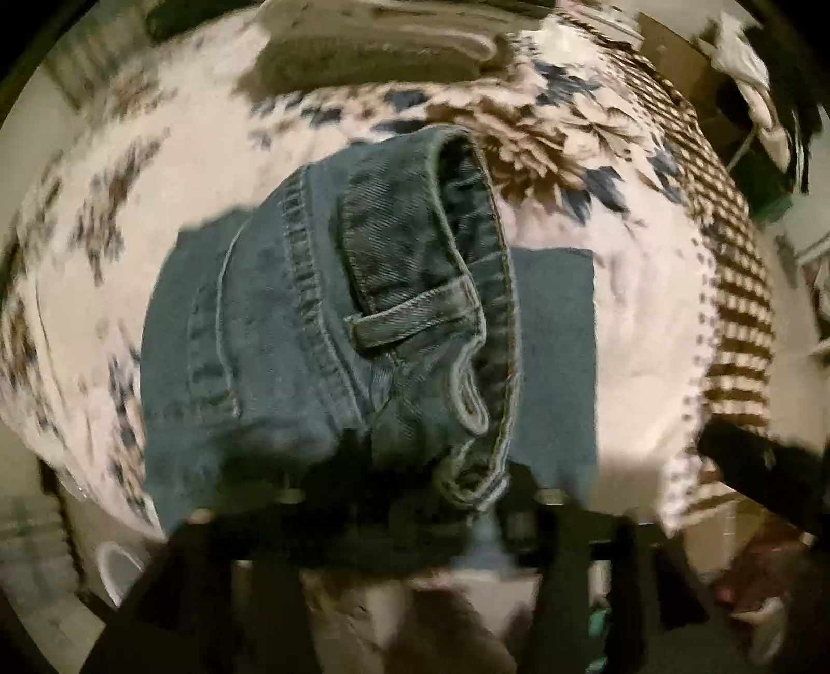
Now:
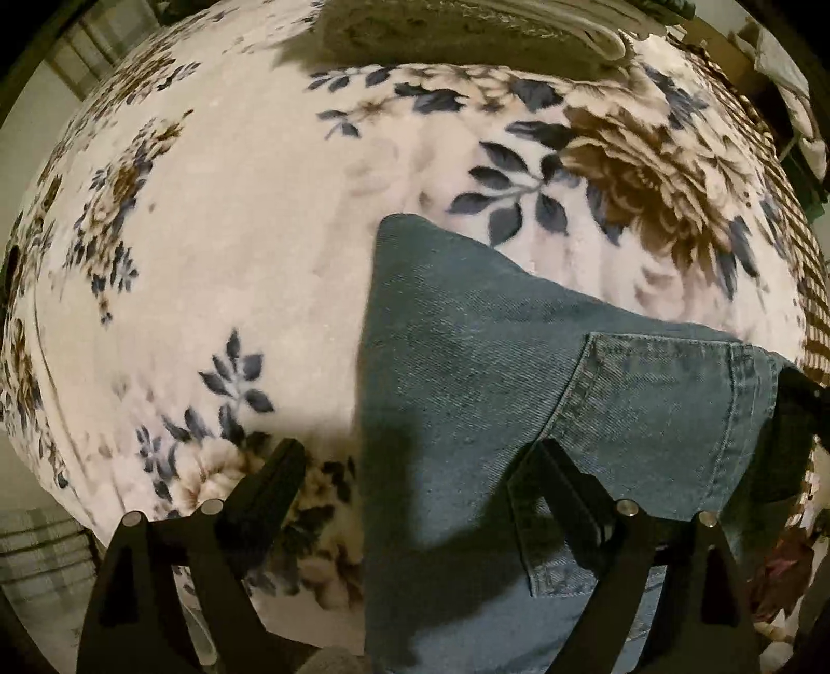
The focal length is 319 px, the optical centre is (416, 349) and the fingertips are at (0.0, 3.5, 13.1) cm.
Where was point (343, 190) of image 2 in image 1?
[255, 184]
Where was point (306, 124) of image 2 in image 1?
[241, 140]
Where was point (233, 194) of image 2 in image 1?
[189, 190]
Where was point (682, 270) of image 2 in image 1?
[514, 204]
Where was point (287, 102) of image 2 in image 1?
[232, 124]
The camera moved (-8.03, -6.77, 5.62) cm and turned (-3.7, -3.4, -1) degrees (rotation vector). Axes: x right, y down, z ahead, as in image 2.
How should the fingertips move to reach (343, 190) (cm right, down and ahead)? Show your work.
Same point in image 1: (255, 184)
Lens distortion: too large to triangulate
Depth: about 15.9 cm
Right of the camera: about -4.1 cm
Down from the camera: about -8.9 cm
Offset = (right, down, depth) - fingertips = (-4.1, -8.9, 15.9) - (0.0, 3.5, 13.1) = (-4.1, -12.4, 2.8) cm
Between the fingers? no
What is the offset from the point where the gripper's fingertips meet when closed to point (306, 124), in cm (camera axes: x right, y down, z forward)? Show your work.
Same point in image 1: (241, 140)
Lens distortion: too large to triangulate
Depth: about 16.6 cm
Right of the camera: about -7.5 cm
Down from the camera: about -15.2 cm
Offset = (right, down, depth) - fingertips = (-7.5, -15.2, 16.6) - (0.0, 3.5, 13.1) = (-7.5, -18.7, 3.5) cm
Between the fingers? no
